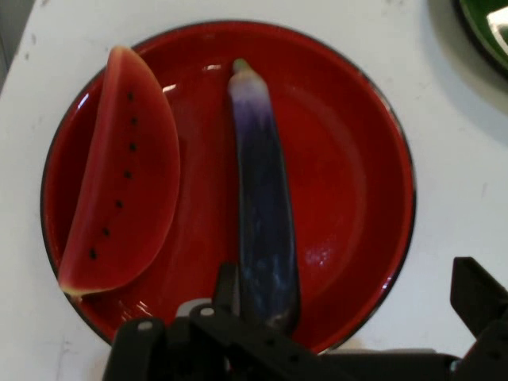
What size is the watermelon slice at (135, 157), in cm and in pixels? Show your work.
True size ≈ 14.0 cm
Edges: (103, 292), (155, 77)
Apparent size = √((155 − 103)² + (292 − 77)²) = 221 px
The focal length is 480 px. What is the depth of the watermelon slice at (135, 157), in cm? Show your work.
Distance = focal length × true size / apparent size = 480 × 14.0 / 221 = 30.4 cm
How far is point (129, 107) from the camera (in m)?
0.29
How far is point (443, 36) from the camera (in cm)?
37.2
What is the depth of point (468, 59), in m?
0.37
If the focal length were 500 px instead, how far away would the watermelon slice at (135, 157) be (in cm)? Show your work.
Distance = focal length × true size / apparent size = 500 × 14.0 / 221 = 31.7 cm
